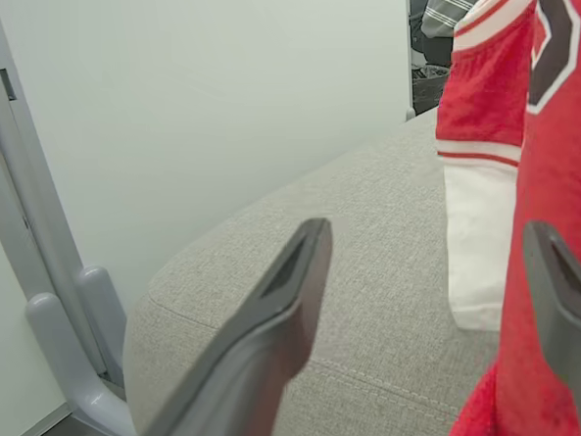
### Tell me how far into the scene point (229, 45) sits, measured from the camera. Report lengths in inches.
31.6 in.

### Tell me how far into the scene point (337, 404) sits, measured from the camera. Report lengths in inches.
12.0 in.

### Tell me how far into the scene point (192, 121) sits, measured from the camera. Report lengths in inches.
30.8 in.

### Tell me how far into the scene point (103, 62) sits, measured from the camera. Report lengths in inches.
26.3 in.

### Tell me how far into the scene point (341, 63) sits, measured from the camera. Report lengths in inches.
39.9 in.

### Tell me how far into the scene point (290, 112) sits, measured from the camera. Report lengths in inches.
36.7 in.

### Depth reading at point (250, 250) in inches?
17.3 in.

### Point (192, 121) is how far from point (290, 112) in inches?
8.5 in.

